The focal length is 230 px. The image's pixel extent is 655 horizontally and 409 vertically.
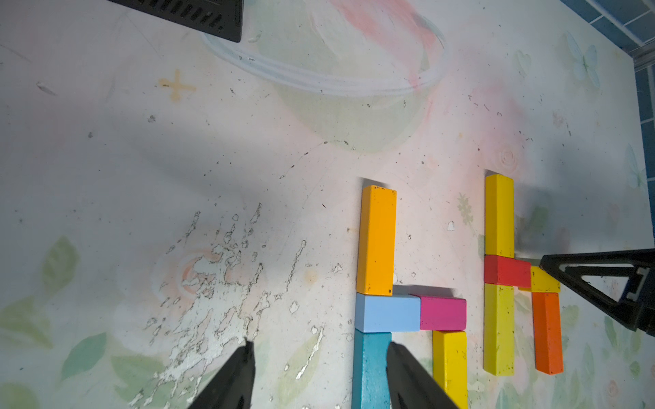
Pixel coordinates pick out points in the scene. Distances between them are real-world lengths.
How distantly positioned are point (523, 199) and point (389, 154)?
0.217 meters

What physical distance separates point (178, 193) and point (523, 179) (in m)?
0.402

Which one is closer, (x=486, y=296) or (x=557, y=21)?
(x=486, y=296)

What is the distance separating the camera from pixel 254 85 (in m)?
0.189

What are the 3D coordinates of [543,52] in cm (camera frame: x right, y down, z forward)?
(34.6, -23.6, 35.7)

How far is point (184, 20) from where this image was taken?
16.9 cm

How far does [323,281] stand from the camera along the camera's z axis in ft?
0.643

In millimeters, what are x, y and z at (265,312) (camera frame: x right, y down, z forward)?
(-43, 71, 178)

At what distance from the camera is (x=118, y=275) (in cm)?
14.8

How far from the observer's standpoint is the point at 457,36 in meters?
0.287

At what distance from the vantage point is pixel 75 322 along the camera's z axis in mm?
139

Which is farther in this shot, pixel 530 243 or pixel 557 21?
pixel 557 21

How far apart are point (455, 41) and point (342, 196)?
0.817 feet

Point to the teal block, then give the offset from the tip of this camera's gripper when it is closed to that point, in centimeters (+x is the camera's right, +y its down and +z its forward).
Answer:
[370, 368], offset (4.0, 7.0, 9.5)

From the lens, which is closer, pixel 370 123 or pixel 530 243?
pixel 370 123

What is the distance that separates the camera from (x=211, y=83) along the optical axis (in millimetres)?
177

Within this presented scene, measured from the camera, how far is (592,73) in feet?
1.343

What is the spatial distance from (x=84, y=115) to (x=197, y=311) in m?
0.142
